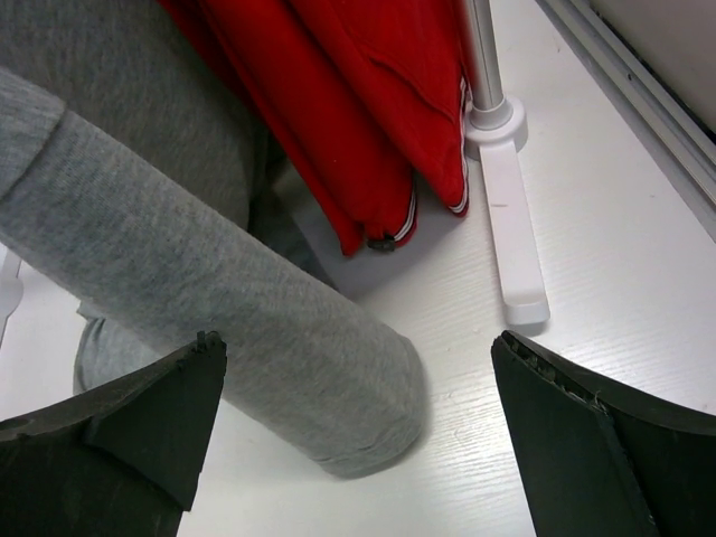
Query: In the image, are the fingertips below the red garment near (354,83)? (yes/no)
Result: Yes.
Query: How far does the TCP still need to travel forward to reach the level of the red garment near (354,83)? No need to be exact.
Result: Approx. 12 centimetres.
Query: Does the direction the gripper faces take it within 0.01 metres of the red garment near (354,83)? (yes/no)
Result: No.
